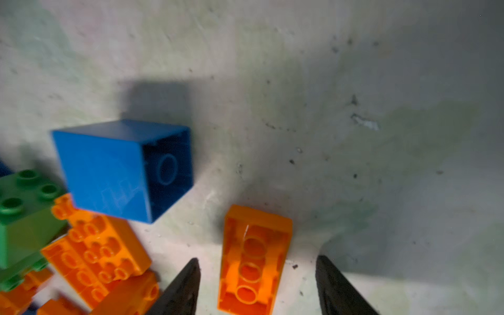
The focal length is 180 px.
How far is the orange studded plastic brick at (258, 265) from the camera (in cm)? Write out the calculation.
True size: about 3.2 cm
Opposite edges: (222, 256), (281, 271)
Apparent size = sqrt((281 - 222)^2 + (271 - 256)^2) = 61 px
Distance = focal length * true size / apparent size = 180 * 3.2 / 61 = 9.4 cm
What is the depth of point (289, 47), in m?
0.070
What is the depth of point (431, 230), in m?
0.080
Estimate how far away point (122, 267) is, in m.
0.115
